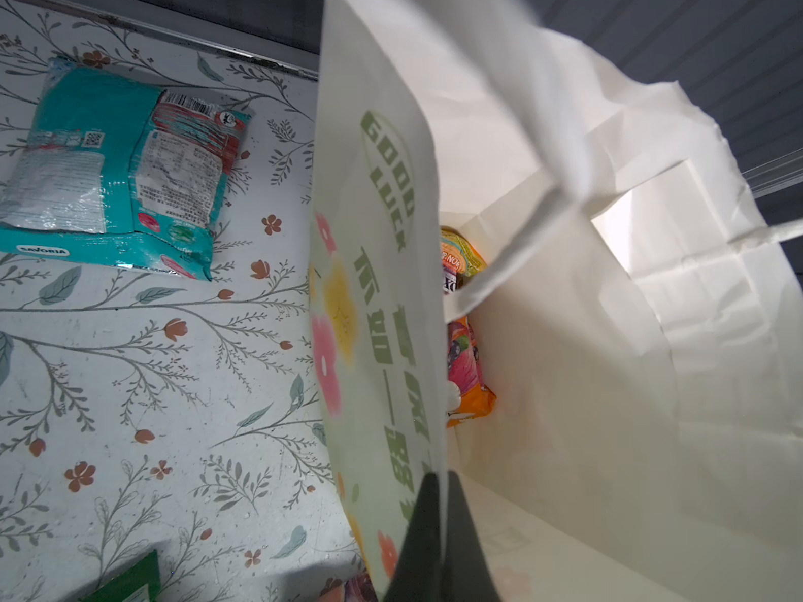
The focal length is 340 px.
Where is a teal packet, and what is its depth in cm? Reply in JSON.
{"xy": [115, 192], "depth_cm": 23.4}
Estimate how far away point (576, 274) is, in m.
0.20
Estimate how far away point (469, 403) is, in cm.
26.6
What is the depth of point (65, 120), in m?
0.24
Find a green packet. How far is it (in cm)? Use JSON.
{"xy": [135, 583], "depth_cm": 22.6}
